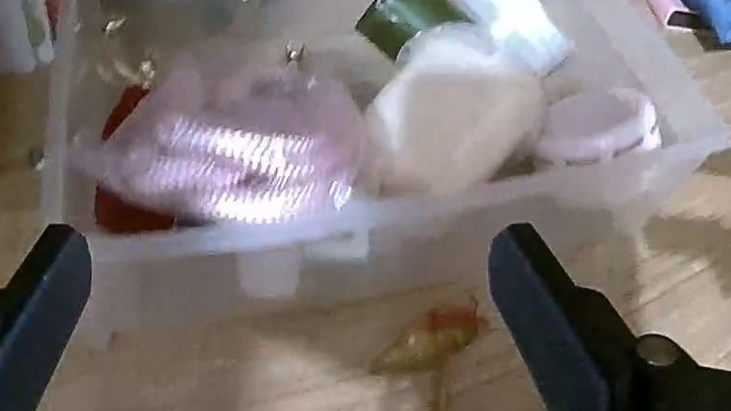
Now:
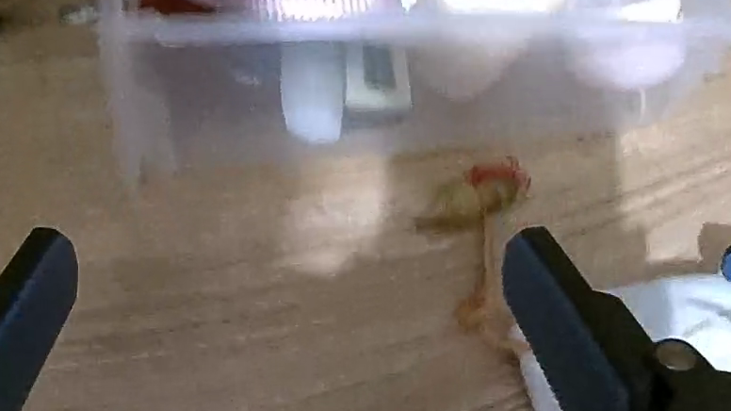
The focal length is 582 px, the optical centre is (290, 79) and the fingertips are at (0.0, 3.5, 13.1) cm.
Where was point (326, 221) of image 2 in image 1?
[286, 371]
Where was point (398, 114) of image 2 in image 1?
[357, 265]
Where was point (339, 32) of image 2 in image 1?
[281, 241]
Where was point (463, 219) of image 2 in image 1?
[420, 362]
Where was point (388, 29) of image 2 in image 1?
[327, 229]
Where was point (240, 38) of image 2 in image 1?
[189, 253]
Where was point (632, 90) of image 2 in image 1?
[604, 208]
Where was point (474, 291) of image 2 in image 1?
out of view
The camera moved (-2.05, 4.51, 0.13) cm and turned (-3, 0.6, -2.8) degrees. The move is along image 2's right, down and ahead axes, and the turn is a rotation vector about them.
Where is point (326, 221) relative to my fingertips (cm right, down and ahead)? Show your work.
In image 1: (286, 371)
Lens distortion: too large to triangulate
Depth ≈ 19.3 cm
Right of the camera = (x − centre x) × depth ÷ focal length = (326 − 290) × 19.3 ÷ 582 = 1.2 cm
Down from the camera = (y − centre y) × depth ÷ focal length = (221 − 79) × 19.3 ÷ 582 = 4.7 cm
From the fingertips = (right, down, depth) − fingertips = (1.2, 4.7, 19.3) − (0.0, 3.5, 13.1) = (1.2, 1.2, 6.2) cm
Between the fingers? no
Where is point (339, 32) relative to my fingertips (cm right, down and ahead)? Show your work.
In image 1: (281, 241)
Lens distortion: small
With the camera's turn undone = (281, 241) rotated by (3, -0.6, 2.8) degrees = (268, 208)
Parallax in y = 208 − 32 = 176 px
Pixels from centre = 208 − 79 = 129 px
Depth = (focal length × move down − pixels from centre × move ahead) ÷ parallax = (582 × 4.51 − 129 × 0.13) ÷ 176 = (2624.82 − 16.77) ÷ 176 = 2608.05 ÷ 176 = 14.8 cm
Right of the camera = (x − centre x) × depth ÷ focal length = (339 − 290) × 14.8 ÷ 582 = 1.2 cm
Down from the camera = (y − centre y) × depth ÷ focal length = (32 − 79) × 14.8 ÷ 582 = -1.2 cm
From the fingertips = (right, down, depth) − fingertips = (1.2, -1.2, 14.8) − (0.0, 3.5, 13.1) = (1.2, -4.7, 1.7) cm
Between the fingers? no
